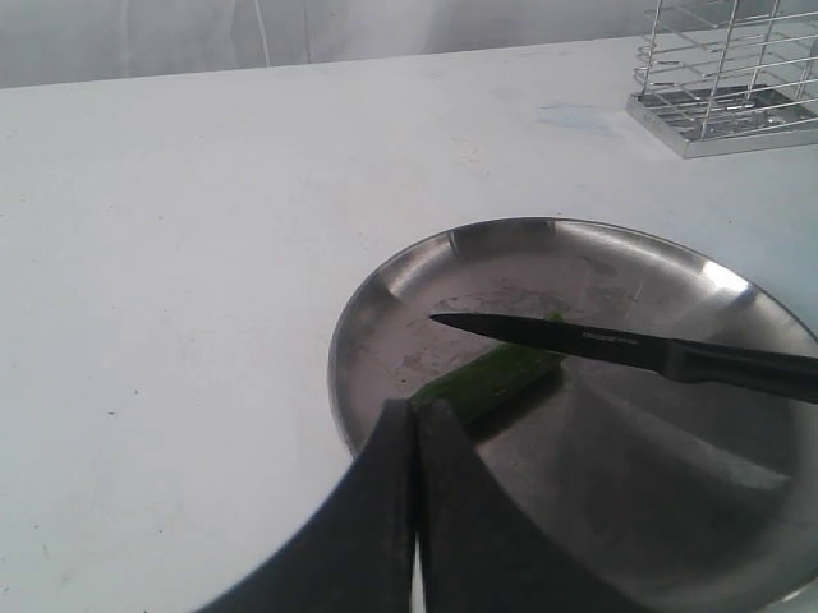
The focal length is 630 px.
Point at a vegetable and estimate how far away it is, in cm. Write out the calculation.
Location: (492, 376)
Endpoints: (476, 359), (500, 402)
Size in the image = √((500 − 476)² + (402 − 359)²) = 49 px
Actual size ≈ 2.3 cm
Distance from the camera = focal length × actual size / size in the image = 630 × 2.3 / 49 = 29.6 cm
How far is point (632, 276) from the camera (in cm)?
37.1
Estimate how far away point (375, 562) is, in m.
0.067
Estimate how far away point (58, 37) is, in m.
0.646
